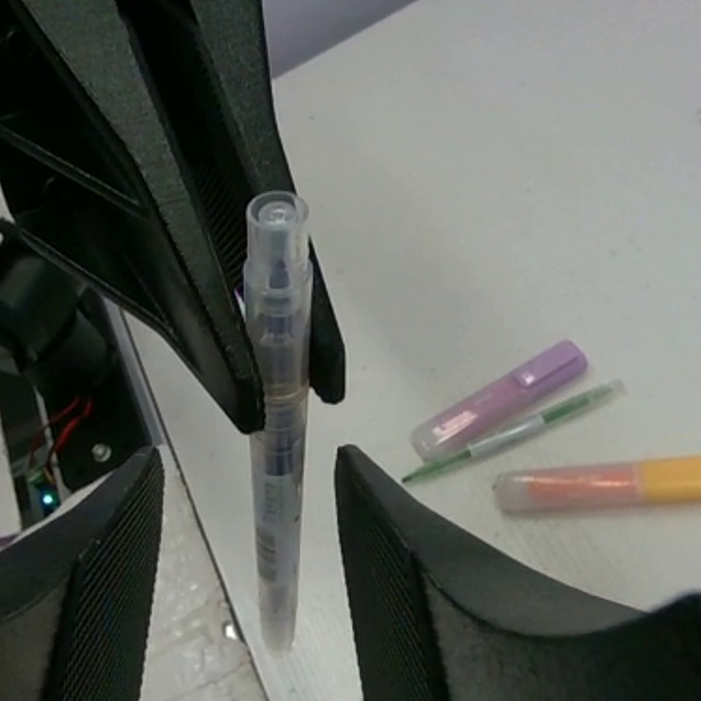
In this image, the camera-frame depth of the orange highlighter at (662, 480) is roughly 0.39 meters.
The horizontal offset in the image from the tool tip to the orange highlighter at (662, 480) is 0.22 meters right.
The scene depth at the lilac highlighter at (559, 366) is 0.45 meters.
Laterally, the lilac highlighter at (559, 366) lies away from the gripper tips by 0.19 meters right.
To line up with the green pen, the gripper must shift right.
